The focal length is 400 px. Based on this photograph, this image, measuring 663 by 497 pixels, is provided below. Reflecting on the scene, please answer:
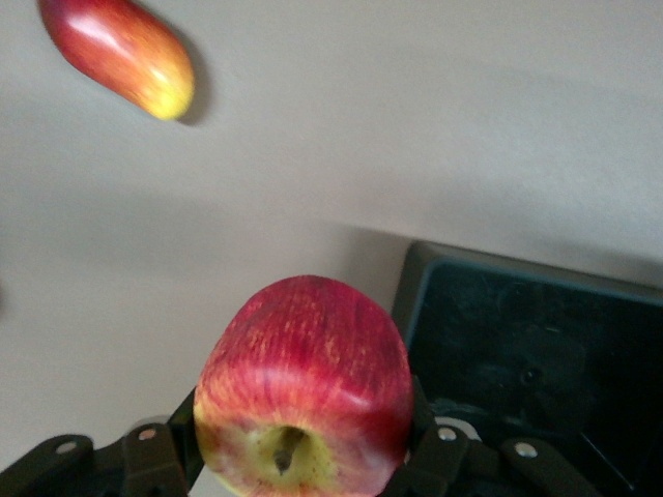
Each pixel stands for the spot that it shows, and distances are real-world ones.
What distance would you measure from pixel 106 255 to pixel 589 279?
433 millimetres

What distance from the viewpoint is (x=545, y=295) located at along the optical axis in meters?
0.38

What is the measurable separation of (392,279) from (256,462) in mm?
273

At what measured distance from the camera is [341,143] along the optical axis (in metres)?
0.34

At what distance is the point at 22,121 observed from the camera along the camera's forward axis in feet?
1.11

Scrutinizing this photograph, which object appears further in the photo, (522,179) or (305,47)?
(522,179)

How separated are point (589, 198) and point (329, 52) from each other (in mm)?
263

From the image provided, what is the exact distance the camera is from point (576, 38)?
326mm

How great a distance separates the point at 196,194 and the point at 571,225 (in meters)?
0.34

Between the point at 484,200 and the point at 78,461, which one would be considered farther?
the point at 484,200

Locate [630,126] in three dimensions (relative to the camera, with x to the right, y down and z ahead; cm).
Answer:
(25.5, -10.9, 34.4)

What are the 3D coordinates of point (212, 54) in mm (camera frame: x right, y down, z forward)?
(-99, -162, 325)

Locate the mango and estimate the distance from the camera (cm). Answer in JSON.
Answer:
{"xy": [119, 53], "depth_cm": 27.6}

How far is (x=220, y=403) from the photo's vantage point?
11.3 cm

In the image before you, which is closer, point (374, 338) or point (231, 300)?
point (374, 338)

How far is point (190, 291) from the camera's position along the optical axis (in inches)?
14.91

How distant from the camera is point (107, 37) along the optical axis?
272 millimetres

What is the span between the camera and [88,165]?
0.35m
